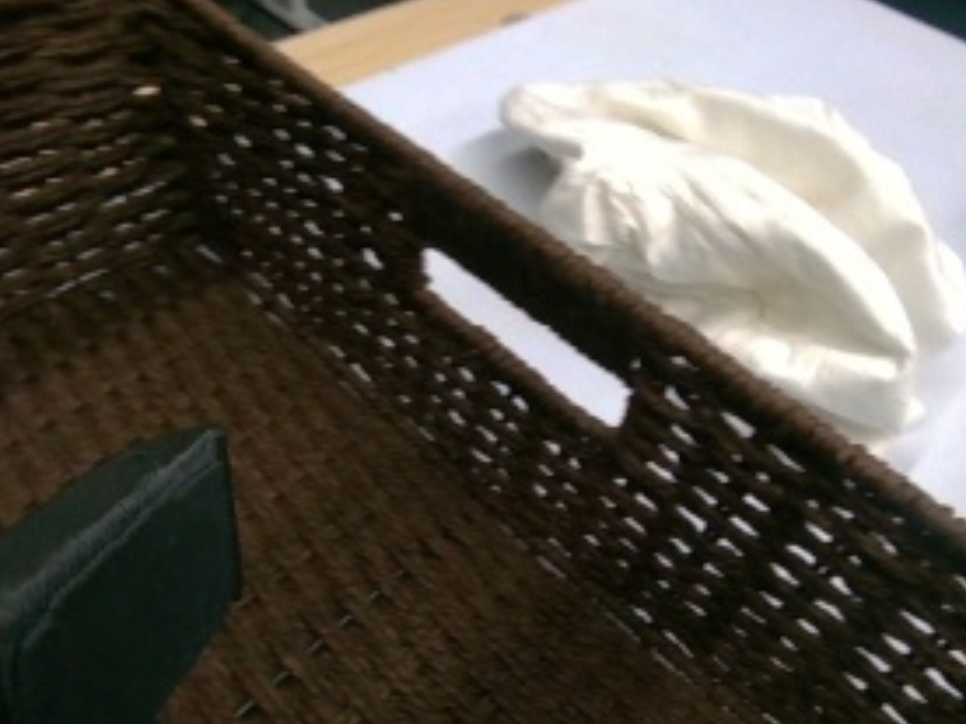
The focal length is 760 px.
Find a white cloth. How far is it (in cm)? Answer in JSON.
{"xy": [726, 197], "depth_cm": 28.7}
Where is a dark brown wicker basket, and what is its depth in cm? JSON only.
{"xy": [586, 620], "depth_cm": 24.8}
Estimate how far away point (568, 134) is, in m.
0.326
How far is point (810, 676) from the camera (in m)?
0.206
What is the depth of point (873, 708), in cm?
19.5
